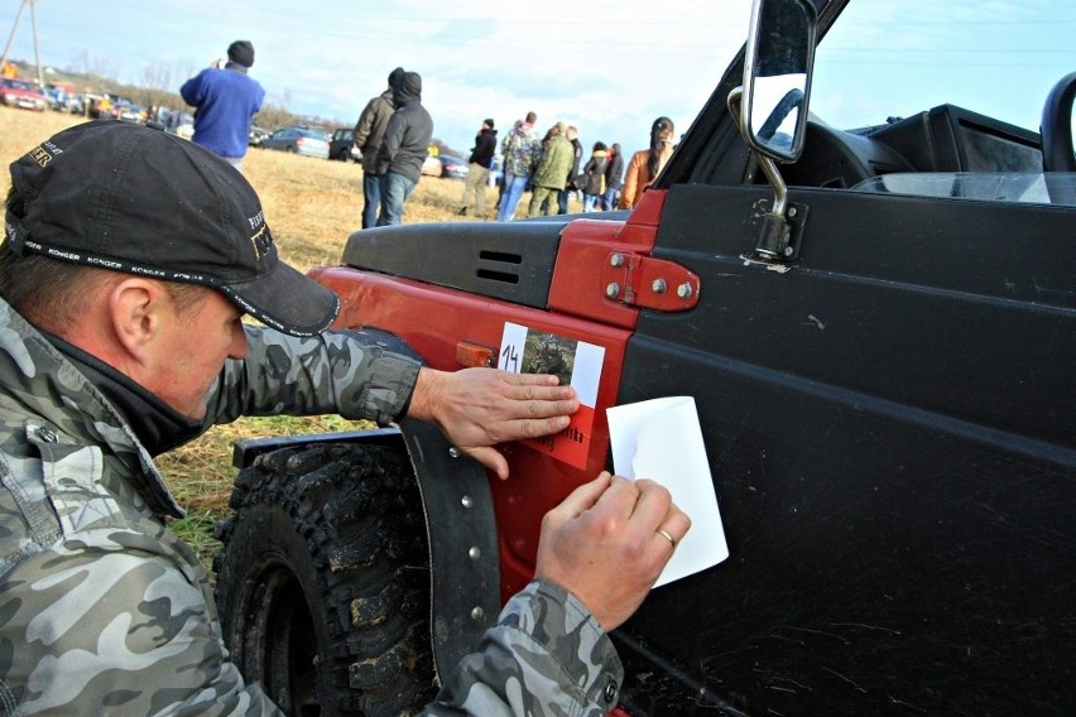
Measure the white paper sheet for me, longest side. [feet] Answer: 0.7
